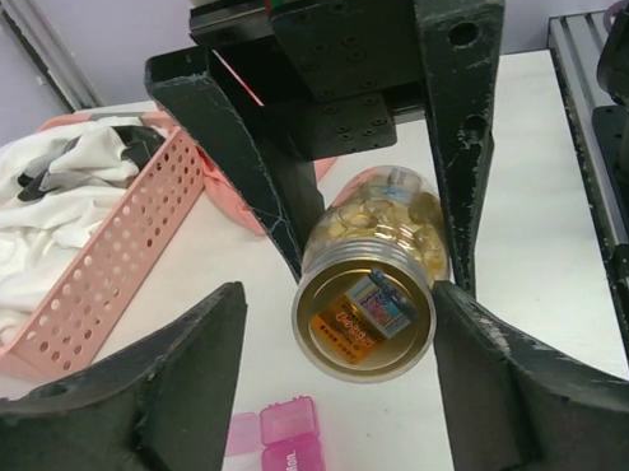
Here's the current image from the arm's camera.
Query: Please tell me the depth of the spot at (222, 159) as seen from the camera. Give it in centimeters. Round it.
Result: About 16 centimeters from the camera.
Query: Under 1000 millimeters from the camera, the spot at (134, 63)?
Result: yes
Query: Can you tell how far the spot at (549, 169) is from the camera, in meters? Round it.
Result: I'd say 0.45 meters.
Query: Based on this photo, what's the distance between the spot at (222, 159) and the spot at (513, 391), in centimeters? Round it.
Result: About 12 centimeters.
